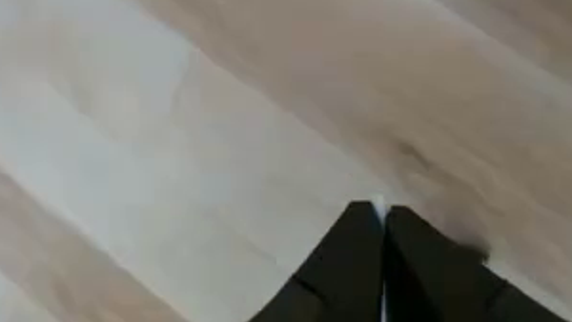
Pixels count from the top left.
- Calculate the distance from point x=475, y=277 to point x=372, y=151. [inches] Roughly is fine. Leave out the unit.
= 3
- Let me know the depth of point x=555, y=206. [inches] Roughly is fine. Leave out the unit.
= 5
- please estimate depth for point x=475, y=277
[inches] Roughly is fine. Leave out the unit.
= 3
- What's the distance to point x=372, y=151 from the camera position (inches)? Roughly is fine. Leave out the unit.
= 6
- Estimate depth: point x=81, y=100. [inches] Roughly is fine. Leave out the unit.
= 7
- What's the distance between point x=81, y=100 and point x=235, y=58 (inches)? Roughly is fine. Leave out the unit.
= 2
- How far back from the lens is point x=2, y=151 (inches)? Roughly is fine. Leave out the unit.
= 9
